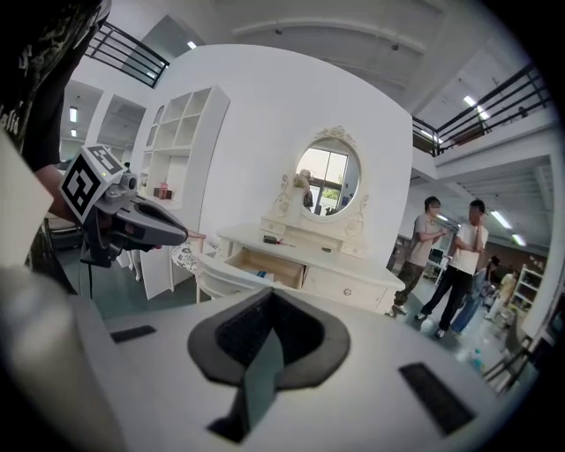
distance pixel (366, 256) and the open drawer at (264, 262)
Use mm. About 660 mm, straight-line.
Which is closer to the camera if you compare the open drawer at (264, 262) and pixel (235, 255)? Pretty sure it's pixel (235, 255).
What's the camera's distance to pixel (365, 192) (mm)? 806 mm or so.
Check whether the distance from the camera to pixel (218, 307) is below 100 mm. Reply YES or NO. YES
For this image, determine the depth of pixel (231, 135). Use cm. I'd estimate 104.6 cm.
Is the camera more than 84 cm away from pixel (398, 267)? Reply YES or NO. YES
